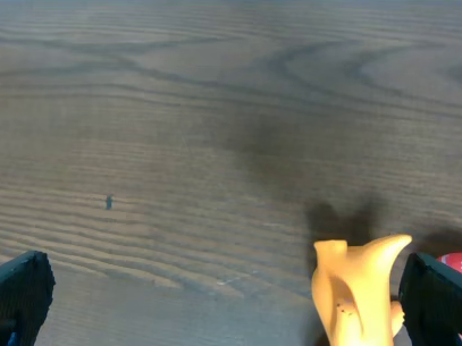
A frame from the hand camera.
The lateral offset of the yellow toy at (361, 318) from the gripper fingertips is 10.0 centimeters to the right.
According to the wrist camera, the yellow toy at (361, 318) sits relative to the claw's center line at 15.1 centimeters down.
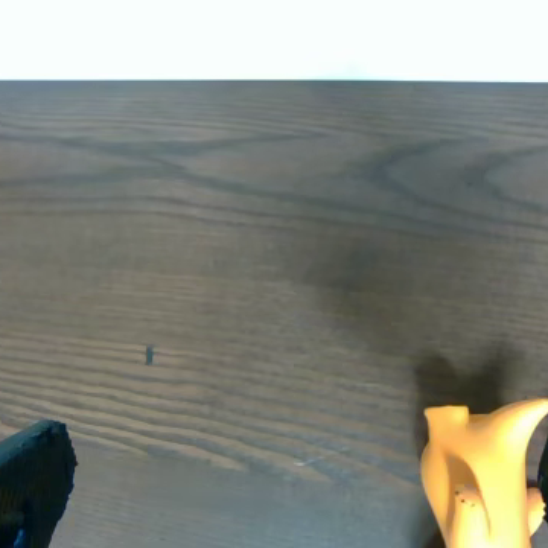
The lateral offset of the yellow toy at (487, 510) from the gripper fingertips is 10.0 centimeters to the right.
According to the wrist camera, the yellow toy at (487, 510) sits relative to the claw's center line at 15.1 centimeters down.
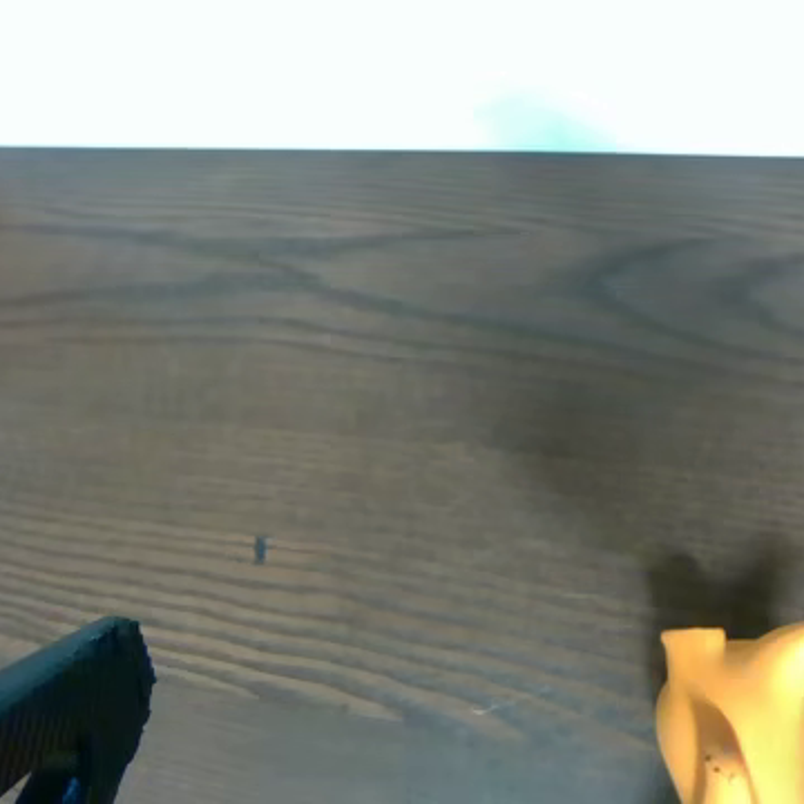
The lateral offset of the yellow toy at (733, 702) from the gripper fingertips is 9.8 centimeters to the right.
According to the wrist camera, the yellow toy at (733, 702) sits relative to the claw's center line at 15.2 centimeters down.
